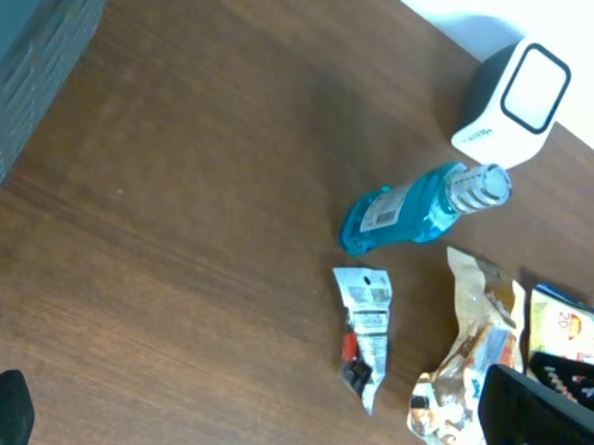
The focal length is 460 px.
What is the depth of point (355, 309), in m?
0.43
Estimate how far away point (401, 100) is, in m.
0.53
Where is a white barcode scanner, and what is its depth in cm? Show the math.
Position in the image: (521, 78)
Edges: (470, 87), (554, 120)
Size in the image = √((554 − 470)² + (120 − 87)²) = 90 px
Actual size ≈ 9.9 cm
Depth = focal length × actual size ÷ size in the image = 460 × 9.9 ÷ 90 = 50.6 cm
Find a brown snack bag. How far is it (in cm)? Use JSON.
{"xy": [444, 420], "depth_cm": 44.4}
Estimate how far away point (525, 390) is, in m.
0.08
